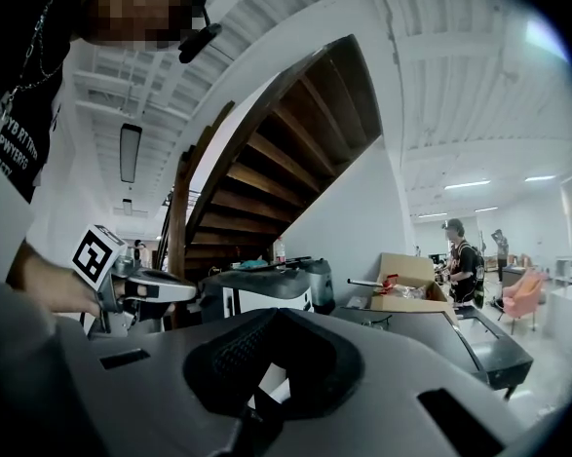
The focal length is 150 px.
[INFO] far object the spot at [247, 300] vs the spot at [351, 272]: The spot at [351, 272].
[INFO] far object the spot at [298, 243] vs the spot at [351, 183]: The spot at [298, 243].
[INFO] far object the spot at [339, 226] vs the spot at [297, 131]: The spot at [339, 226].
